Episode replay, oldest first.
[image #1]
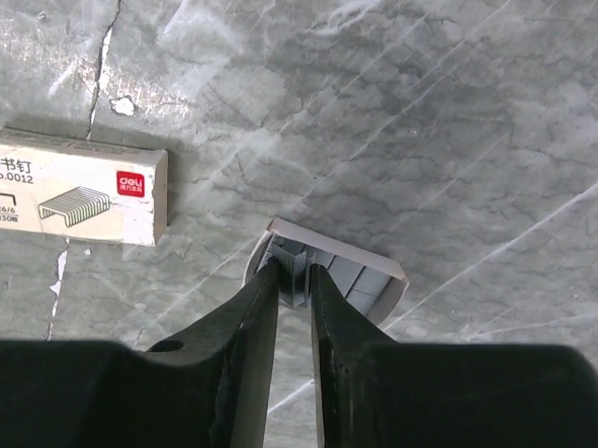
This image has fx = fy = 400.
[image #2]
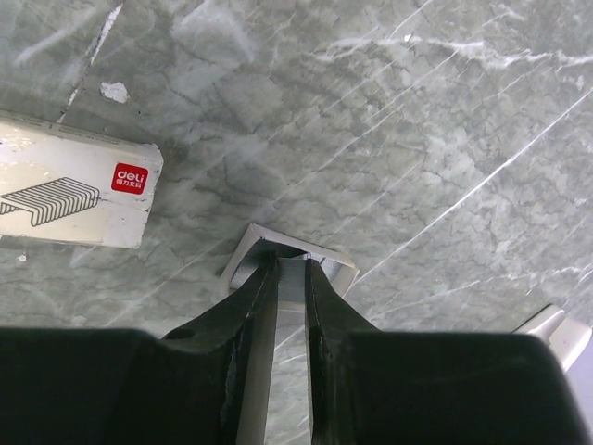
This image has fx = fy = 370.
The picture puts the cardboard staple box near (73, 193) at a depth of 9.7cm.
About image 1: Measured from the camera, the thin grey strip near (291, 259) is 14.7cm away.
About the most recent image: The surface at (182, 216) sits 13.3cm from the camera.
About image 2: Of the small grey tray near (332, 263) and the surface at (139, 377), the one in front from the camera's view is the surface at (139, 377).
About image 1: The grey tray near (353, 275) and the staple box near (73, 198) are 10.3cm apart.
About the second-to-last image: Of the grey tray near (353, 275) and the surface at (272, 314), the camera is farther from the grey tray near (353, 275).
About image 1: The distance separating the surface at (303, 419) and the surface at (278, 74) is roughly 17.5cm.
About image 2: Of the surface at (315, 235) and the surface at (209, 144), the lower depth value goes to the surface at (209, 144).
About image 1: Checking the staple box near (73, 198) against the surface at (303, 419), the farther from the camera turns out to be the surface at (303, 419).
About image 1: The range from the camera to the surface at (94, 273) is 16.1cm.
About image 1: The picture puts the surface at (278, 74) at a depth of 12.6cm.
